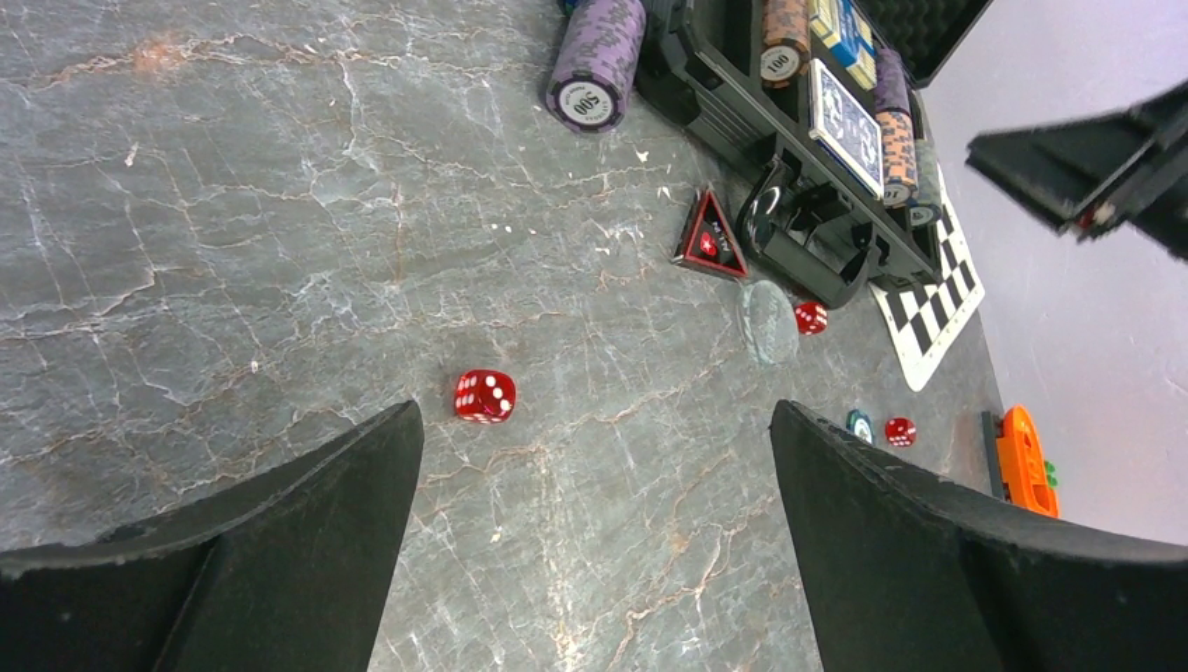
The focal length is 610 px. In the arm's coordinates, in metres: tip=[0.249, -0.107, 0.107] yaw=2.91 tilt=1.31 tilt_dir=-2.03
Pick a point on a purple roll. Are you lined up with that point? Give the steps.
Purple roll: pixel (587, 94)
Going straight down, the gripper lands at: (417, 459)
Gap right in the image ≈ 0.056 m
Gap up in the image ≈ 0.178 m
Image right, in the arm's axes = (cos(yaw), sin(yaw)) = (cos(2.91), sin(2.91)) = (-0.973, 0.230)
Image up, in the arm's axes = (-sin(yaw), cos(yaw)) = (-0.230, -0.973)
Move = gap right × image right + gap up × image up = 0.056 × (-0.973, 0.230) + 0.178 × (-0.230, -0.973) = (-0.095, -0.160) m
New position = tip + move = (0.249, -0.107) + (-0.095, -0.160) = (0.154, -0.267) m
Length of the move = √((-0.095)² + (-0.160)²) = 0.186 m
Lined up (within 0.02 m)? 0.186 ≥ 0.02, so no
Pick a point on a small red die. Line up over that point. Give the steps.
Small red die: pixel (484, 391)
Going straight down, the gripper lands at: (417, 459)
Gap right in the image ≈ 0.018 m
Gap up in the image ≈ 0.026 m
Image right, in the arm's axes = (cos(yaw), sin(yaw)) = (cos(2.91), sin(2.91)) = (-0.973, 0.230)
Image up, in the arm's axes = (-sin(yaw), cos(yaw)) = (-0.230, -0.973)
Move = gap right × image right + gap up × image up = 0.018 × (-0.973, 0.230) + 0.026 × (-0.230, -0.973) = (-0.023, -0.021) m
New position = tip + move = (0.249, -0.107) + (-0.023, -0.021) = (0.226, -0.128) m
Length of the move = √((-0.023)² + (-0.021)²) = 0.031 m
Lined up before moving (within 0.02 m)? 0.031 ≥ 0.02, so no
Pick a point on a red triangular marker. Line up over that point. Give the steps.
Red triangular marker: pixel (706, 248)
Going straight down, the gripper lands at: (417, 459)
Gap right in the image ≈ 0.165 m
Gap up in the image ≈ 0.140 m
Image right, in the arm's axes = (cos(yaw), sin(yaw)) = (cos(2.91), sin(2.91)) = (-0.973, 0.230)
Image up, in the arm's axes = (-sin(yaw), cos(yaw)) = (-0.230, -0.973)
Move = gap right × image right + gap up × image up = 0.165 × (-0.973, 0.230) + 0.140 × (-0.230, -0.973) = (-0.193, -0.098) m
New position = tip + move = (0.249, -0.107) + (-0.193, -0.098) = (0.056, -0.205) m
Length of the move = √((-0.193)² + (-0.098)²) = 0.216 m
Lined up before moving (within 0.02 m)? 0.216 ≥ 0.02, so no
